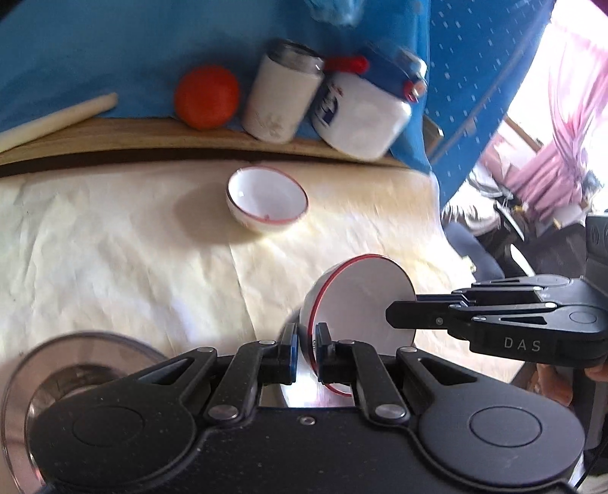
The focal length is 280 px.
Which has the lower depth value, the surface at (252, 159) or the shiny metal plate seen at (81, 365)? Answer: shiny metal plate seen at (81, 365)
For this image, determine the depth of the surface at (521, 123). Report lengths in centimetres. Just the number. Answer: 180.4
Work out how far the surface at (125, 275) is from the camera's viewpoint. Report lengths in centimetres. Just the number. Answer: 21.1
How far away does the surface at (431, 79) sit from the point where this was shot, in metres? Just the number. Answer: 0.403
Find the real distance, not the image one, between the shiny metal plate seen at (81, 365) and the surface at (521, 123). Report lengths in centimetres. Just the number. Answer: 299.9
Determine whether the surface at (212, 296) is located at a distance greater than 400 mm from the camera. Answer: No
